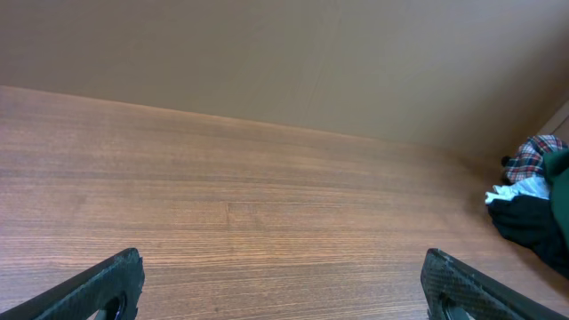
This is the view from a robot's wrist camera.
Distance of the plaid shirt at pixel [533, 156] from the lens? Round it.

about 65 centimeters

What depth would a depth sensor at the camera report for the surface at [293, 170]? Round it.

about 50 centimeters

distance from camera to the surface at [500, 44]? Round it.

about 68 centimeters

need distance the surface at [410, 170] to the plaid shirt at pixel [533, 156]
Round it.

about 29 centimeters

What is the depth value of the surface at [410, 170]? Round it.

about 64 centimeters

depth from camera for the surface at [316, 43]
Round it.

about 58 centimeters

